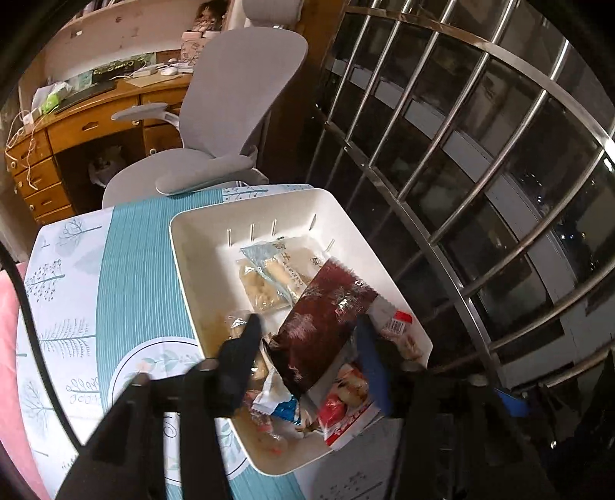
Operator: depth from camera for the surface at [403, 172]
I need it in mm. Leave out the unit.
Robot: 466
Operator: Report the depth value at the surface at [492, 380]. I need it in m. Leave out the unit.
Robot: 0.309
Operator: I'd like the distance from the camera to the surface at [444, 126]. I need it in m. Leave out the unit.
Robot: 0.334
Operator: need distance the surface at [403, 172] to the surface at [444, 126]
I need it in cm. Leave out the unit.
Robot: 14.9
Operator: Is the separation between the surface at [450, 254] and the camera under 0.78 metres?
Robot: yes
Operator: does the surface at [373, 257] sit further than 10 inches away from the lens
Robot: yes
